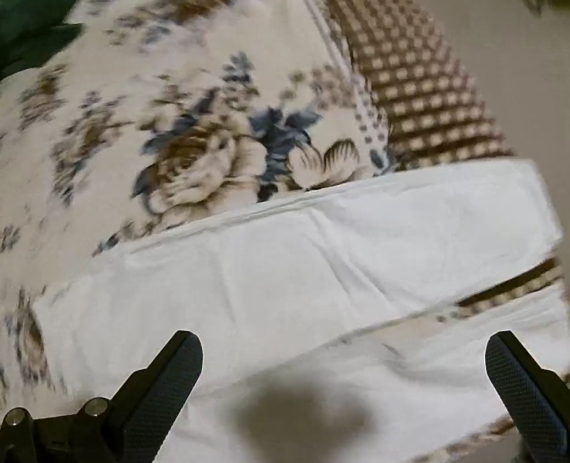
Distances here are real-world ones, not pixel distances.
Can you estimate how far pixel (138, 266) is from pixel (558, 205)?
About 1.483 metres.
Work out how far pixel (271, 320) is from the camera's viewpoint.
About 0.556 metres.
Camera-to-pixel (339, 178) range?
About 0.570 metres.
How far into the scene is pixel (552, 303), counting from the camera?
About 0.467 metres.
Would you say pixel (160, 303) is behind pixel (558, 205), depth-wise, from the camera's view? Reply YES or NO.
NO.
